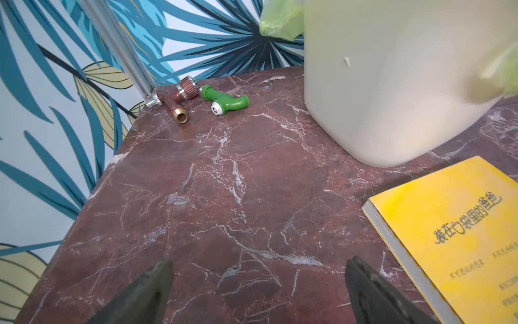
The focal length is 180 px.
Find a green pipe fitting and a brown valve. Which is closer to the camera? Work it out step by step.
Green pipe fitting: at (224, 101), depth ≈ 32.4 cm
Brown valve: at (177, 100), depth ≈ 36.0 cm
Depths: 32.4 < 36.0
Closer: green pipe fitting
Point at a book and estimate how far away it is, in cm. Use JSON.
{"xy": [448, 238], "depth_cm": 16.0}
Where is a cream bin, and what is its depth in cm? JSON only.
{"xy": [392, 84], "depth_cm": 15.2}
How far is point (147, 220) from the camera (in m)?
0.231
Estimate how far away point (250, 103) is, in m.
0.347
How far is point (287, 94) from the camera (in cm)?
34.7
